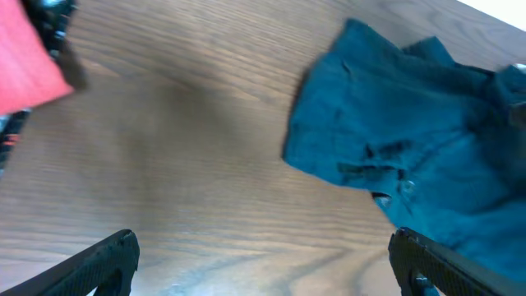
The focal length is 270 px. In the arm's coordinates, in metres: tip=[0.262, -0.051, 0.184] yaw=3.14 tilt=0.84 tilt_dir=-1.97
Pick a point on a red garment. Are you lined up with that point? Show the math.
Red garment: pixel (34, 85)
Spot straight below the gripper: (185, 235)
Error right in the picture: about -0.130 m
Error up in the picture: about 0.109 m
Picture right, in the arm's axes = (cos(yaw), sin(yaw)) = (cos(3.14), sin(3.14)) = (-1.000, 0.002)
Picture up, in the arm's axes = (-sin(yaw), cos(yaw)) = (-0.002, -1.000)
Move = error right * picture right + error up * picture up = -0.130 * (-1.000, 0.002) + 0.109 * (-0.002, -1.000) = (0.130, -0.109) m
New position = tip + move = (0.262, -0.051) + (0.130, -0.109) = (0.392, -0.160) m
Distance to move = sqrt(0.130^2 + (-0.109)^2) = 0.170 m
Lined up (within 0.02 m)? 0.170 >= 0.02, so no
